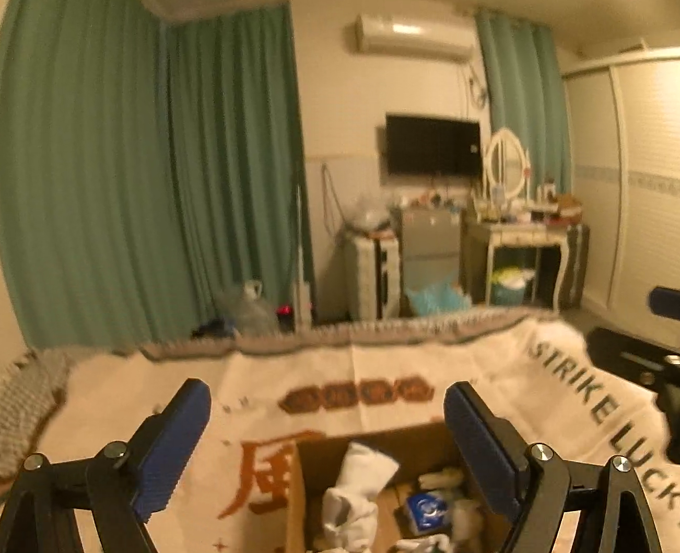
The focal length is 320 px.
The small blue packet or the surface at column 201, row 193, which one's closer?
Between the small blue packet and the surface at column 201, row 193, the nearer to the camera turns out to be the small blue packet.
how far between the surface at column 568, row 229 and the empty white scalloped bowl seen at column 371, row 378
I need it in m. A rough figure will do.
No empty white scalloped bowl in view, so I can't say.
Okay, the surface at column 541, row 186 versus the surface at column 158, row 361: which one's closer to the camera?
Of the surface at column 541, row 186 and the surface at column 158, row 361, the lower depth value goes to the surface at column 158, row 361.
